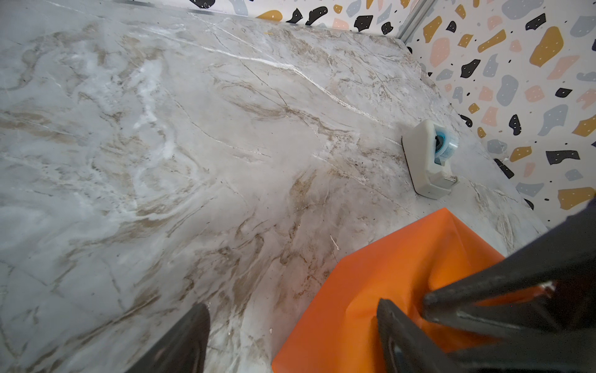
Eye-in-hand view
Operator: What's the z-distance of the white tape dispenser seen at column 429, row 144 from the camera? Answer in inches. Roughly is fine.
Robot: around 13 inches
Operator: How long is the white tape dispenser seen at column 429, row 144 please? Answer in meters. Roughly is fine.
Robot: around 0.12 meters
